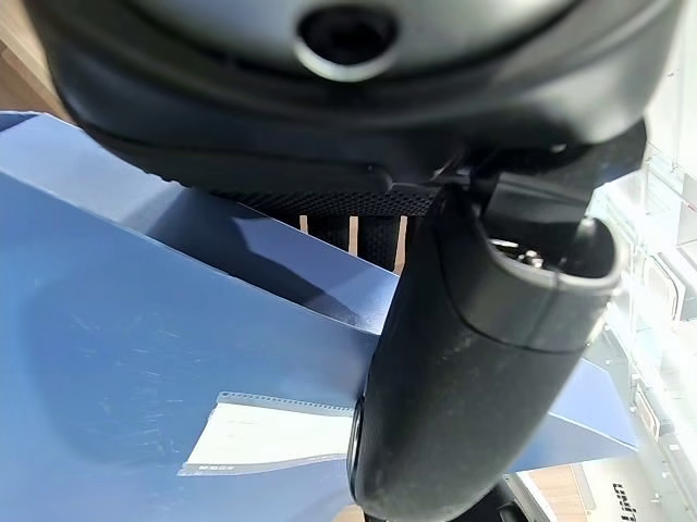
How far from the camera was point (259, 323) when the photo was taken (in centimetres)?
8.9

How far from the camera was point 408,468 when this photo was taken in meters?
0.08

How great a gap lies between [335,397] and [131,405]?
0.212 feet

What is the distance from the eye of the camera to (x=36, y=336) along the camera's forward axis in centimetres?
8.9

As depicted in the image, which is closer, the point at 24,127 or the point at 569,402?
the point at 24,127

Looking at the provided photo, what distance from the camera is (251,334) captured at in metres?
0.09

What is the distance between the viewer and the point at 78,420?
105 mm

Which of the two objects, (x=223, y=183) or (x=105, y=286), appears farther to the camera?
(x=105, y=286)

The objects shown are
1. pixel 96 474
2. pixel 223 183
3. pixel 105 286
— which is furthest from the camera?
pixel 96 474

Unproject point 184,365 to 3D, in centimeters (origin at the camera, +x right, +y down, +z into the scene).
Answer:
(-5.3, 2.7, 9.7)

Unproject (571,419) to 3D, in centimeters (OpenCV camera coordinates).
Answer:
(8.3, 5.9, 13.3)

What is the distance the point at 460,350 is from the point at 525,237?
2.4 cm

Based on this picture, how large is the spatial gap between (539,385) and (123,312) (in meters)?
0.10

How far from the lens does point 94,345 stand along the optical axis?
92mm

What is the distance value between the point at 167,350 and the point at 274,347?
31 millimetres

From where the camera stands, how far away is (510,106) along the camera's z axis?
4.6 centimetres

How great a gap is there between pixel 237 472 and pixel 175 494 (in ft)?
0.10

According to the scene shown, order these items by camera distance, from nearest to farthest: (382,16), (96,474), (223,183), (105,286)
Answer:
1. (382,16)
2. (223,183)
3. (105,286)
4. (96,474)

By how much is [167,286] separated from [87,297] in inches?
0.82

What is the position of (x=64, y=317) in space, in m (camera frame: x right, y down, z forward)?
(-0.079, 0.011, 0.087)

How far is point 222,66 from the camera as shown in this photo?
0.04m

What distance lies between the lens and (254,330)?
0.09m

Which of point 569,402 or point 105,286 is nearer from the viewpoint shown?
point 105,286
